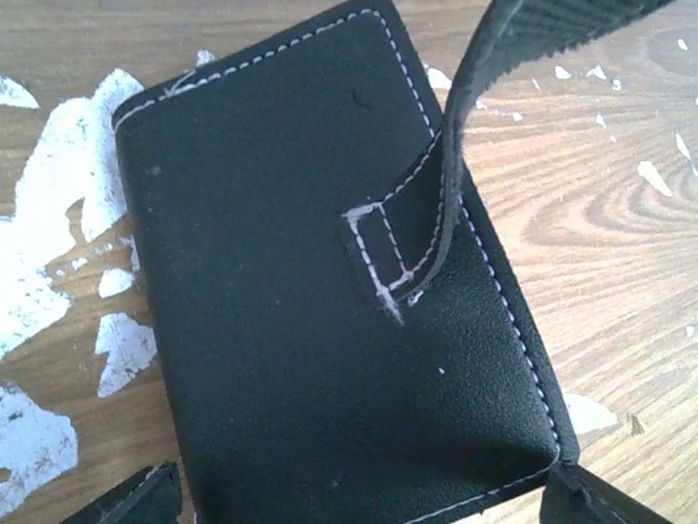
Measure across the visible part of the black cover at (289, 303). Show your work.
Actual size ≈ 7.0 cm
Endpoints: (160, 353), (491, 226)
Apparent size = √((491 - 160)² + (353 - 226)²) = 355 px
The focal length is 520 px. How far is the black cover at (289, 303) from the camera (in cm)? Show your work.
Depth = focal length × actual size / apparent size = 520 × 7.0 / 355 = 10.3 cm
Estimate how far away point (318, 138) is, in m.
0.10
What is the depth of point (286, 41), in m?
0.11
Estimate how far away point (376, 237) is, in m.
0.10
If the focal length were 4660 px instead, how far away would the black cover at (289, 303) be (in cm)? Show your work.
Depth = focal length × actual size / apparent size = 4660 × 7.0 / 355 = 91.9 cm
